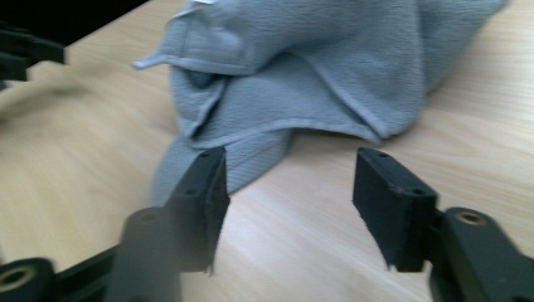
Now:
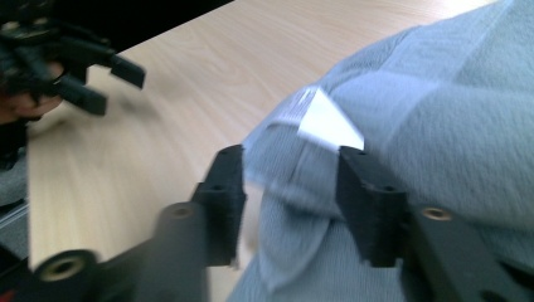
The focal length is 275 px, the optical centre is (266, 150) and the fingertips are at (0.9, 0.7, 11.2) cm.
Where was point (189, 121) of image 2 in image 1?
[124, 87]
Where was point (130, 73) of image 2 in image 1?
[49, 51]
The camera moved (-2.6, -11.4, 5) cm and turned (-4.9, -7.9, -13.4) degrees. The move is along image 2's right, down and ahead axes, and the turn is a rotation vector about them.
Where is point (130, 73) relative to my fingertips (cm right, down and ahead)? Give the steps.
Same point in image 1: (49, 51)
Lens distortion: small
Without the rotation = (49, 51) rotated by (4.9, 7.9, 13.4) degrees = (126, -8)
Parallax in y = -8 − 73 = -81 px
Pixels from centre = -8 − 150 = -158 px
Depth = (focal length × move down − pixels from centre × move ahead) / parallax = (275 × (-11.4) − (-158) × 5) / (-81) = (-3135 − (-790)) / (-81) = -2345 / (-81) = 29.0 cm
Right of the camera ≈ -14.5 cm
Down from the camera ≈ -8.2 cm
From the fingertips = (right, down, depth) − fingertips = (-14.5, -8.2, 29.0) − (0.9, 0.7, 11.2) = (-15.4, -8.9, 17.8) cm
Would closing now pinch that exact spot? no
